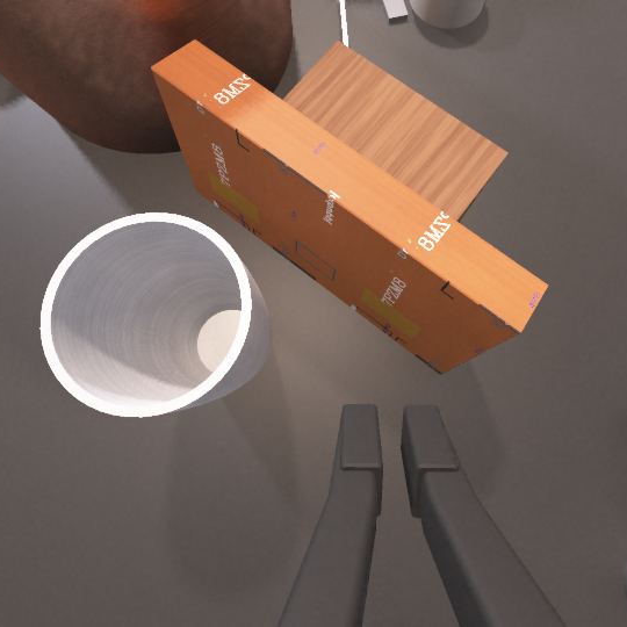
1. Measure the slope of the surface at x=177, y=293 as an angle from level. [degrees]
81°
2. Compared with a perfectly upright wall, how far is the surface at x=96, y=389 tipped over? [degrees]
1°
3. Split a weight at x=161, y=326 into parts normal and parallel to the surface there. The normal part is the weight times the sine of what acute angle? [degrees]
9°
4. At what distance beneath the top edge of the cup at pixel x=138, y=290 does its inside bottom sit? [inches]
3 inches
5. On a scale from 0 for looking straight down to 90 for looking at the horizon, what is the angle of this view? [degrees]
12°
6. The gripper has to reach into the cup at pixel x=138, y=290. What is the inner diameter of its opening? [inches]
2 inches
